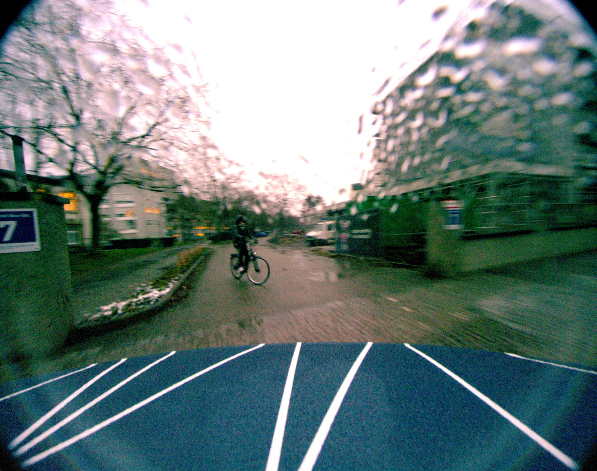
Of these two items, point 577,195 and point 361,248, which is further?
point 577,195

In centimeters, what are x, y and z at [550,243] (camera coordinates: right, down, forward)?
(806, 18, 674)

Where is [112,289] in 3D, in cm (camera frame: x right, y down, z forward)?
(-527, 146, 591)

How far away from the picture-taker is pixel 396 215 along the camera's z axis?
976cm

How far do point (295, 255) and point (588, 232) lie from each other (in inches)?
479

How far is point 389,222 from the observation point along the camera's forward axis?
32.0 feet

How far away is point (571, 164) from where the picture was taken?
22.5 meters

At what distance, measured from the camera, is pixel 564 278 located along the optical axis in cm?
503

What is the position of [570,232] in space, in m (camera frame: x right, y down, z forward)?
(9.28, -0.19, 7.19)

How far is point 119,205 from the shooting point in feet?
159

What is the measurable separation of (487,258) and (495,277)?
51 centimetres

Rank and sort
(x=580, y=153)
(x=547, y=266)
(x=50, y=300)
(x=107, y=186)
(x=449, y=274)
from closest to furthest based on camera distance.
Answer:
1. (x=50, y=300)
2. (x=449, y=274)
3. (x=547, y=266)
4. (x=107, y=186)
5. (x=580, y=153)

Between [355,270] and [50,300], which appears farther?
[355,270]

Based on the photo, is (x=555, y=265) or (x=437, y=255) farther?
(x=555, y=265)

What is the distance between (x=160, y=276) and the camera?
301 inches

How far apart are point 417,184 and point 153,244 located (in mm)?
29887

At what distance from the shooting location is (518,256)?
239 inches

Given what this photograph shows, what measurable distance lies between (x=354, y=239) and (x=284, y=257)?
5020 mm

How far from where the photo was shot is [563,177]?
64.2 ft

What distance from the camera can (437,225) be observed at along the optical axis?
5.03 m

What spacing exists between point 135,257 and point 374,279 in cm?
1512

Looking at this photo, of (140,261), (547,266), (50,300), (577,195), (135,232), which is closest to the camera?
(50,300)

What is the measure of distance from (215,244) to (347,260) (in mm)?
22978
